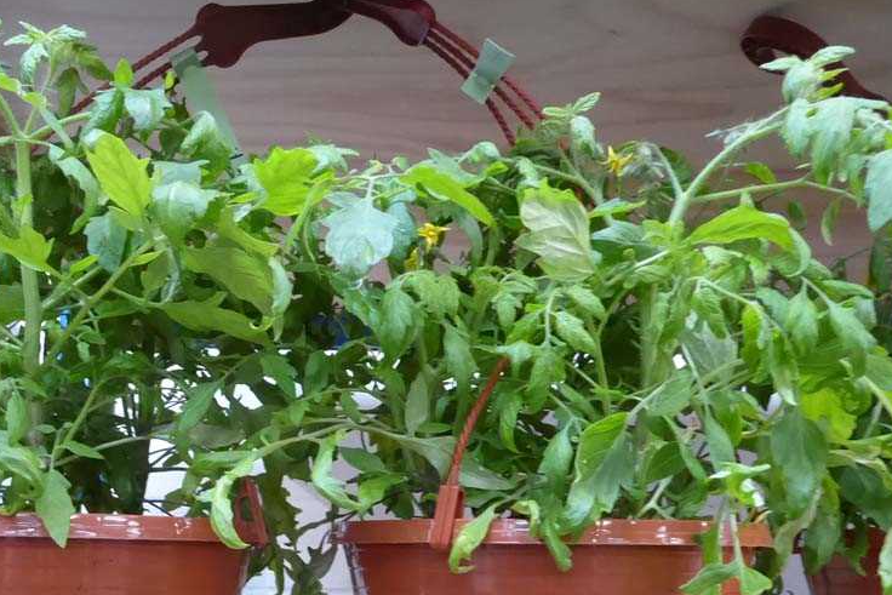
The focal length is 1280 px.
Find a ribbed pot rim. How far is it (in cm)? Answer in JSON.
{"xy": [525, 536], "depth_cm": 75.5}
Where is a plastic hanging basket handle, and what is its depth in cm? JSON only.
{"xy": [333, 11], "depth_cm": 93.7}
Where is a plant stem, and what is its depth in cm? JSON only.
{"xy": [27, 274], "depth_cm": 80.3}
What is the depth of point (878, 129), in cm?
72.7
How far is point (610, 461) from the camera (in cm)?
73.3
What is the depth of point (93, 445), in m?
0.882
